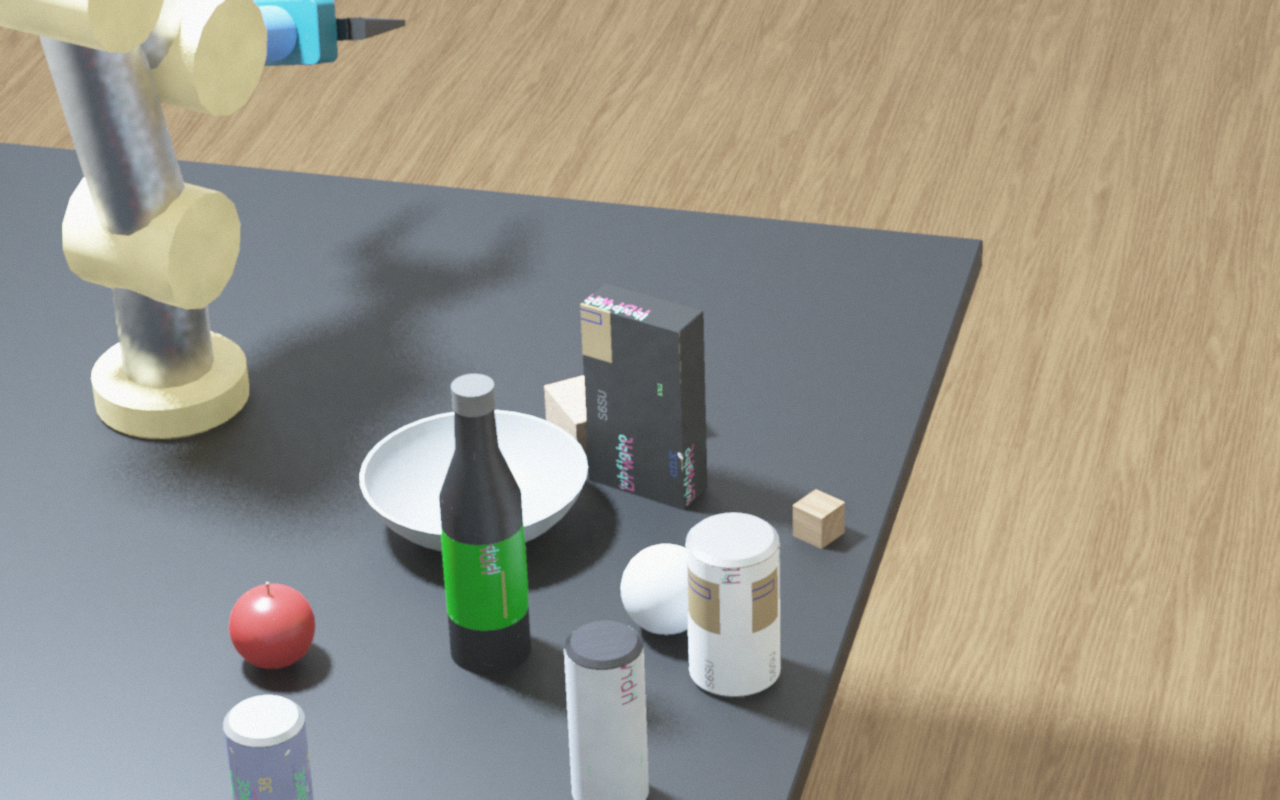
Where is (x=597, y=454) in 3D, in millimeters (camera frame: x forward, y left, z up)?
(2502, 34, -43)

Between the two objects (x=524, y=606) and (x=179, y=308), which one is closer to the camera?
(x=524, y=606)

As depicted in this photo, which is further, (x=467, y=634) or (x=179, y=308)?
(x=179, y=308)

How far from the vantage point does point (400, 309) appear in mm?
2760

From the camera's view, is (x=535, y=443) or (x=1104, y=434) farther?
(x=1104, y=434)

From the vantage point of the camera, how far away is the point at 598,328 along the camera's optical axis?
2.44 metres

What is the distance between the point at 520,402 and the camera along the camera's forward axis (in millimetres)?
2624

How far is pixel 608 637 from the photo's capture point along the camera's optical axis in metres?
2.12

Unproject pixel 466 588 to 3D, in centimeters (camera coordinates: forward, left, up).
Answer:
(226.9, 12.5, -13.6)

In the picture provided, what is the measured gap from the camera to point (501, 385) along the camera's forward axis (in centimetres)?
264.7

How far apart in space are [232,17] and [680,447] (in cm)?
48.7

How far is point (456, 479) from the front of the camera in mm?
2233

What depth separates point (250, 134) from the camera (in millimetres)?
4612

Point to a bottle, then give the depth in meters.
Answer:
[483, 540], 2.244 meters

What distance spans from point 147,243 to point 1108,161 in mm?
2233

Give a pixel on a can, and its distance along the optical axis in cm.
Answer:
[733,605], 222.5 cm

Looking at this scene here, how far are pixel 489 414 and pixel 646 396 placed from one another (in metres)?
0.26

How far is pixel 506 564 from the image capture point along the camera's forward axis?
2.26 meters

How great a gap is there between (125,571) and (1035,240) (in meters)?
2.09
